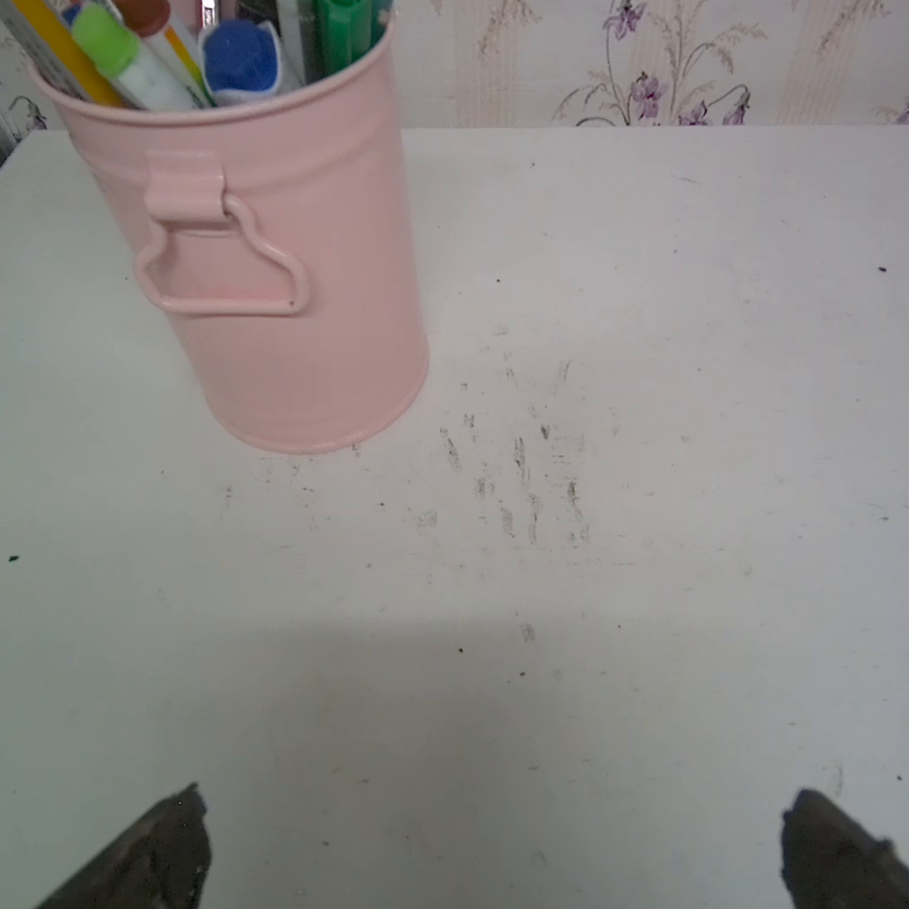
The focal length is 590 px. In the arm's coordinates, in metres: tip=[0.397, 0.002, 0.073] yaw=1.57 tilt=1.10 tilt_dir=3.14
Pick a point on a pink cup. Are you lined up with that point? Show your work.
Pink cup: at (258, 200)
Spot straight below the gripper: (495, 869)
Error right in the image ≈ -0.058 m
Error up in the image ≈ 0.129 m
Image right, in the arm's axes = (cos(yaw), sin(yaw)) = (cos(1.57), sin(1.57)) = (0.001, 1.000)
Image up, in the arm's axes = (-sin(yaw), cos(yaw)) = (-1.000, 0.001)
Move = error right * image right + error up * image up = -0.058 * (0.001, 1.000) + 0.129 * (-1.000, 0.001) = (-0.129, -0.058) m
Goal = tip + move = (0.397, 0.002) + (-0.129, -0.058) = (0.268, -0.056) m
Distance to move = sqrt((-0.129)^2 + (-0.058)^2) = 0.141 m
Lined up (within 0.02 m)? 0.141 >= 0.02, so no
